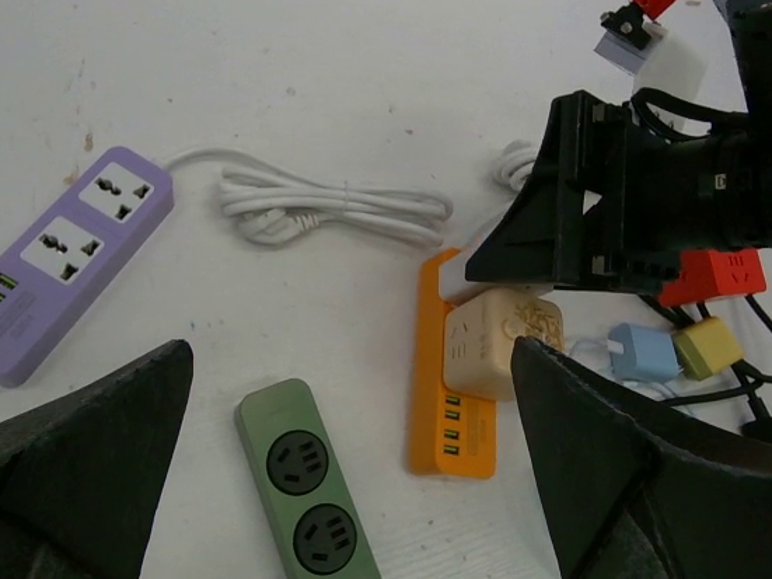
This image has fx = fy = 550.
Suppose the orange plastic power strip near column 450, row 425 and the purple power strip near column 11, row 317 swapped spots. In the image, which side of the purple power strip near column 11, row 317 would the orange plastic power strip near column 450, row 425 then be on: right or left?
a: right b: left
b
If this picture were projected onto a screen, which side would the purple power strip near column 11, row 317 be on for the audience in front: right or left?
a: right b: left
b
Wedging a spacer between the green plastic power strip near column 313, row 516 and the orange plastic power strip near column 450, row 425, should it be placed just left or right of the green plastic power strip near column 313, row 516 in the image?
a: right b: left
a
